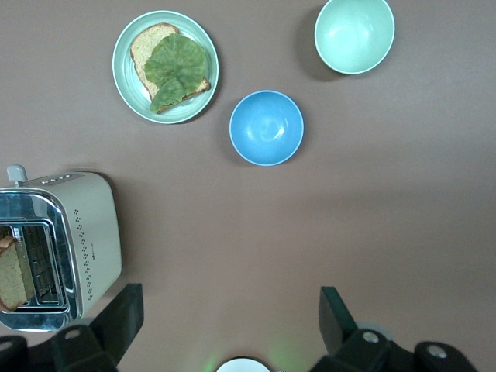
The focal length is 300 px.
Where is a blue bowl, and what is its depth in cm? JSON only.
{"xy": [266, 125], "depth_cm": 58.2}
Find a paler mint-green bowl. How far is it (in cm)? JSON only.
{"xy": [353, 35], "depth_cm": 54.4}
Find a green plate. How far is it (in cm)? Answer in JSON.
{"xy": [132, 89], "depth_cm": 57.1}
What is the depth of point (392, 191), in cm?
61.7
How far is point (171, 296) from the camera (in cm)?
68.3
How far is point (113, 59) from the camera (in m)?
0.55
